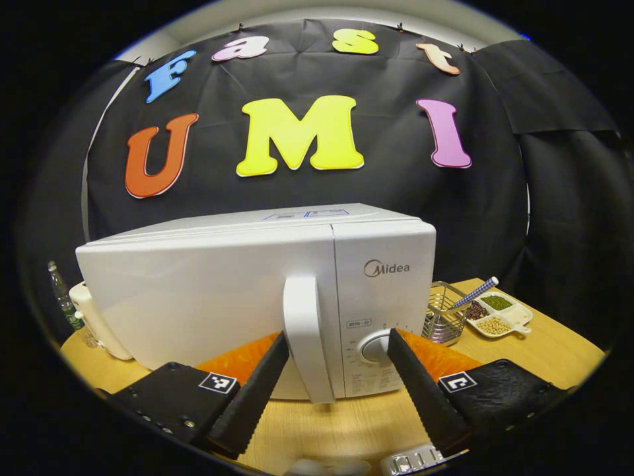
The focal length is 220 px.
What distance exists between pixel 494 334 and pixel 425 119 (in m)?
0.67

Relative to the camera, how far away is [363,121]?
519mm

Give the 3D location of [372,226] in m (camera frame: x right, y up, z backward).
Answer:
(0.035, 0.008, -0.131)

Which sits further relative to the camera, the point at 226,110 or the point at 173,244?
the point at 226,110

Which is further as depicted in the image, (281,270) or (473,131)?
(473,131)

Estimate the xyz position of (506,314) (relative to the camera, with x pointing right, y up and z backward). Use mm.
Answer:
(364, -172, -262)

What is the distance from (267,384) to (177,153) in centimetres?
67.3

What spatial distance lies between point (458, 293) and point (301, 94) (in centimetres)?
69.9

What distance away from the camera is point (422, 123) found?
0.50 metres

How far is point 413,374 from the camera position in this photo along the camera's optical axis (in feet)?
0.26

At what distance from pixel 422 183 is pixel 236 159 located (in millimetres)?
527

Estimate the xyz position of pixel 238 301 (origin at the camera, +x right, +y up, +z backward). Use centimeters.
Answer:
(-5.6, -5.0, -13.5)

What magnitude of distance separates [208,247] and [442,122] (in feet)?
2.37

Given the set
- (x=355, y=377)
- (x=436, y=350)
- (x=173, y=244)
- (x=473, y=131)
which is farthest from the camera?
(x=473, y=131)

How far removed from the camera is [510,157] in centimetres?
48.2

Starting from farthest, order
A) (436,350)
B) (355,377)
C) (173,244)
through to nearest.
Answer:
1. (355,377)
2. (173,244)
3. (436,350)

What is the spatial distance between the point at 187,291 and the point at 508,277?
3.111 ft

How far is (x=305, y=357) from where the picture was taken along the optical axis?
11.6cm

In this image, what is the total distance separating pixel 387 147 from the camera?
20.56 inches

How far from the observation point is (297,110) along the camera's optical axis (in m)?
0.51

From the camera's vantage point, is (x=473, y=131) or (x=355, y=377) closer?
(x=355, y=377)

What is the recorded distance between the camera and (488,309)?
298 millimetres

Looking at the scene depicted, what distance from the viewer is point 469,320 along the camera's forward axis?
0.938 feet
